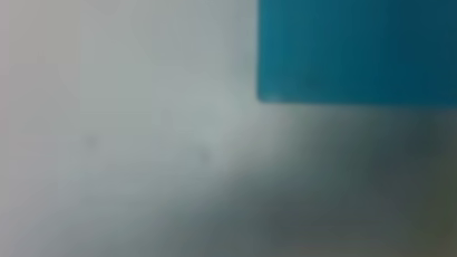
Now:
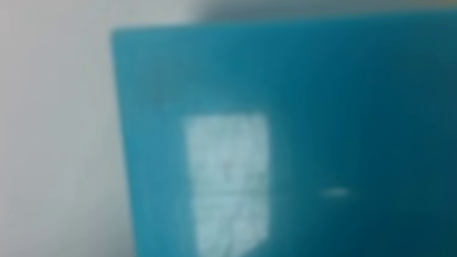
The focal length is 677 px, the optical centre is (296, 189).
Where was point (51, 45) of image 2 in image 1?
out of view
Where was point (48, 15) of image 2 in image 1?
out of view
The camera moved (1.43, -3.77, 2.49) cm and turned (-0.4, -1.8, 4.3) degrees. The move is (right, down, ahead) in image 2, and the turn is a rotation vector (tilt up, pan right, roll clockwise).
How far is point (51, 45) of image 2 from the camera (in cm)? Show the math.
Same point in image 1: out of view, so can't triangulate
Depth ≈ 12.3 cm
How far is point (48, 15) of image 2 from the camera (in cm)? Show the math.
Same point in image 1: out of view, so can't triangulate
Depth ≈ 12.3 cm
